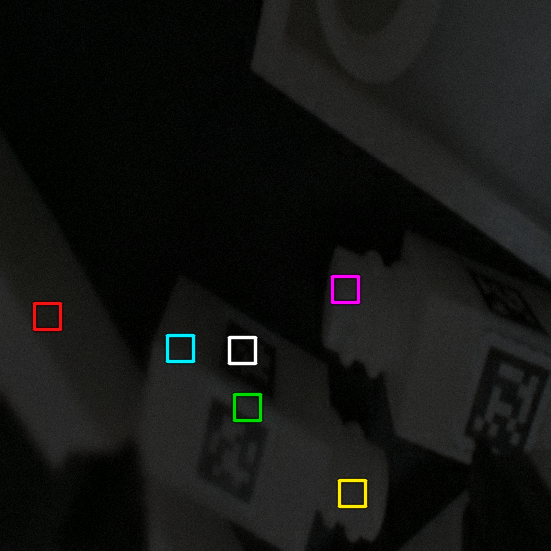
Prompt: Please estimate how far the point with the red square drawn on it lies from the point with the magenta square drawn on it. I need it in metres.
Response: About 0.100 metres

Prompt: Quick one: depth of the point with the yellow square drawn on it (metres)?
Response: About 0.143 metres

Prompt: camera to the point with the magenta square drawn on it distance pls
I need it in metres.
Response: About 0.126 metres

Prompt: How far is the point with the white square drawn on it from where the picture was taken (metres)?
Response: About 0.143 metres

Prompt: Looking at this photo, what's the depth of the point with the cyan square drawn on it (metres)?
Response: About 0.130 metres

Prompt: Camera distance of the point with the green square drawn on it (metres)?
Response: About 0.131 metres

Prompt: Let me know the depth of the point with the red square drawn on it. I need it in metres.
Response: About 0.133 metres

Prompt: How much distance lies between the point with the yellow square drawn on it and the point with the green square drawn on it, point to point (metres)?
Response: About 0.044 metres

